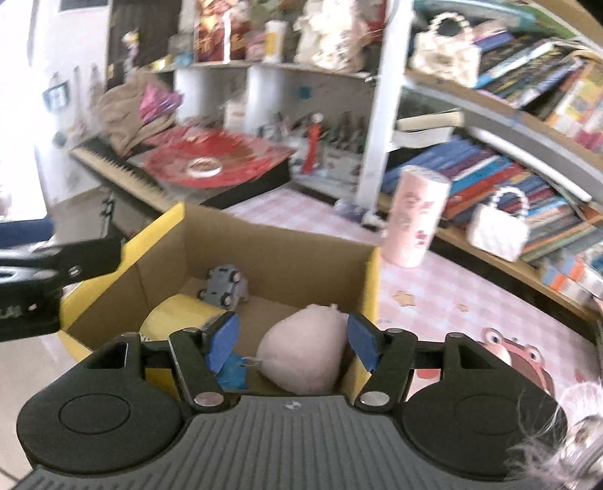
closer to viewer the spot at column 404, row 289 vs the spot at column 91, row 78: the spot at column 404, row 289
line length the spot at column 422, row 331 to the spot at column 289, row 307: 189 mm
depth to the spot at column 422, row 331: 348 mm
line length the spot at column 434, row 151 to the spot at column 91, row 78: 2519 mm
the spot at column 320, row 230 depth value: 538 mm
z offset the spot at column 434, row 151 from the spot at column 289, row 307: 164 mm
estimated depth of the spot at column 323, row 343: 241 mm
